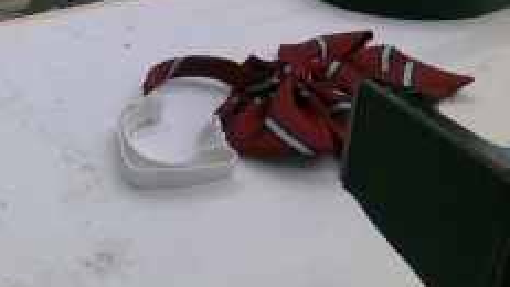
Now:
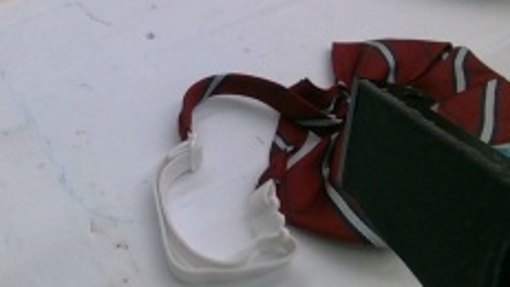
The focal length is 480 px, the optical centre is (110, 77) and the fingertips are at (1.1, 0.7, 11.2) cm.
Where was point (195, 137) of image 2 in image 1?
[155, 92]
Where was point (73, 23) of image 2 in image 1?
[61, 38]
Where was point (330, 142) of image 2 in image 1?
[271, 97]
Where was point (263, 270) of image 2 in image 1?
[207, 173]
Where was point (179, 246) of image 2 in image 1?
[135, 156]
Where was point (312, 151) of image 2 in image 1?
[257, 104]
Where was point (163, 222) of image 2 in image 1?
[123, 144]
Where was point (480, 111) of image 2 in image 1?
[400, 81]
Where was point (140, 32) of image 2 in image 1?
[117, 43]
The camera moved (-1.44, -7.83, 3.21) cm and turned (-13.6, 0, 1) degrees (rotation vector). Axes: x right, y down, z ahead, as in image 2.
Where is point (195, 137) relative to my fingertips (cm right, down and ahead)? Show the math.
In image 1: (155, 92)
Lens distortion: small
Corrected for the turn = (155, 92) rotated by (13.6, 0, -1) degrees = (155, -24)
Parallax in y = -24 - 137 = -161 px
Pixels from centre = -24 - 77 = -101 px
Depth = (focal length * move down - pixels from centre * move ahead) / parallax = (480 * (-7.83) - (-101) * 3.21) / (-161) = (-3758.4 - (-324.21)) / (-161) = -3434.19 / (-161) = 21.3 cm
Right of the camera = (x - centre x) * depth / focal length = (195 - 110) * 21.3 / 480 = 3.8 cm
Down from the camera = (y - centre y) * depth / focal length = (137 - 77) * 21.3 / 480 = 2.7 cm
From the fingertips = (right, down, depth) - fingertips = (3.8, 2.7, 21.3) - (1.1, 0.7, 11.2) = (2.7, 2.0, 10.1) cm
Is that point where the fingertips would close? no
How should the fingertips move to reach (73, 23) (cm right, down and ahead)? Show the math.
In image 1: (61, 38)
Lens distortion: small
Corrected for the turn = (61, 38) rotated by (13.6, 0, -1) degrees = (57, -80)
Parallax in y = -80 - 23 = -103 px
Pixels from centre = -80 - 77 = -157 px
Depth = (focal length * move down - pixels from centre * move ahead) / parallax = (480 * (-7.83) - (-157) * 3.21) / (-103) = (-3758.4 - (-503.97)) / (-103) = -3254.43 / (-103) = 31.6 cm
Right of the camera = (x - centre x) * depth / focal length = (73 - 110) * 31.6 / 480 = -2.4 cm
Down from the camera = (y - centre y) * depth / focal length = (23 - 77) * 31.6 / 480 = -3.6 cm
From the fingertips = (right, down, depth) - fingertips = (-2.4, -3.6, 31.6) - (1.1, 0.7, 11.2) = (-3.5, -4.3, 20.4) cm
Is that point where the fingertips would close? no
